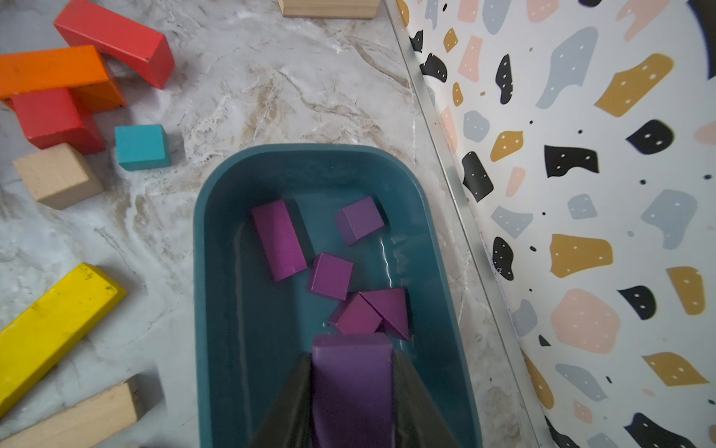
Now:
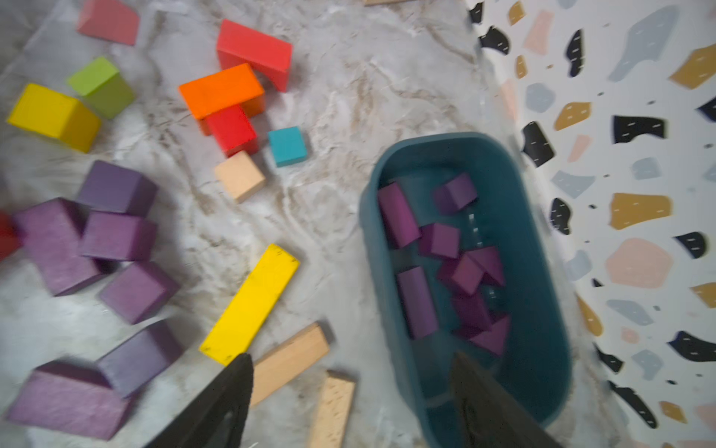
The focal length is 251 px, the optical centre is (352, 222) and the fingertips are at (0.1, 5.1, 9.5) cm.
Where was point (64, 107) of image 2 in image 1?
out of view
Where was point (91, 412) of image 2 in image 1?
out of view
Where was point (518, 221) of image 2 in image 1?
[428, 259]
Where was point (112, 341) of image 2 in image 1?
out of view
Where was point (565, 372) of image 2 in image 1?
out of view
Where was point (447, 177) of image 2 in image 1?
[352, 200]
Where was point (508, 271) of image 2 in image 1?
[416, 321]
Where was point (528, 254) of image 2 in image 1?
[433, 300]
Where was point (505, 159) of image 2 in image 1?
[408, 181]
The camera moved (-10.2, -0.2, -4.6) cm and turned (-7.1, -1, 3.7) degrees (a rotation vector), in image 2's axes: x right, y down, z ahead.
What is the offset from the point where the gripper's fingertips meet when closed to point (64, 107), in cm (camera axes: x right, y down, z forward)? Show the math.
Match in image 1: out of view, so can't triangulate
Depth ~ 17.1 cm
Right of the camera ~ -19.7 cm
Down from the camera ~ -7.3 cm
From the fingertips = (right, down, depth) - fingertips = (-19.7, -7.3, 17.1) - (0.1, 5.1, 9.5) = (-19.8, -12.4, 7.6) cm
Between the fingers? no
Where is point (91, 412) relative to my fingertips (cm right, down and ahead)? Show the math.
Match in image 1: out of view, so can't triangulate
Depth ~ 16.4 cm
Right of the camera ~ -17.1 cm
Down from the camera ~ 11.6 cm
From the fingertips = (right, down, depth) - fingertips = (-17.1, 11.6, 16.4) - (0.1, 5.1, 9.5) = (-17.2, 6.5, 6.9) cm
Between the fingers? no
